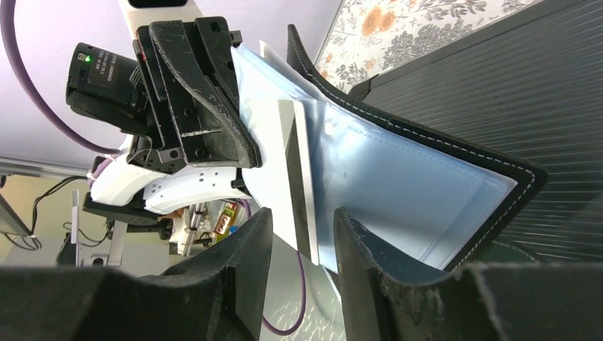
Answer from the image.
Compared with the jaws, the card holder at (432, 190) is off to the right.
